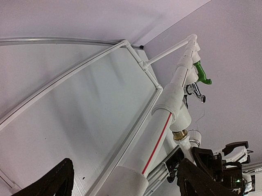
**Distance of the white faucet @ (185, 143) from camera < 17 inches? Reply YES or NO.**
YES

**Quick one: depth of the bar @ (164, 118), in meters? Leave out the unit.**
0.16

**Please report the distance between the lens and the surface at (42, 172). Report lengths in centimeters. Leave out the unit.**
33

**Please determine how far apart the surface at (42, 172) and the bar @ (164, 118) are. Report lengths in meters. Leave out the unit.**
0.41

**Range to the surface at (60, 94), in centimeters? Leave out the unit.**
47

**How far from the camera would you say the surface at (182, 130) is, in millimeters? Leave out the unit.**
201

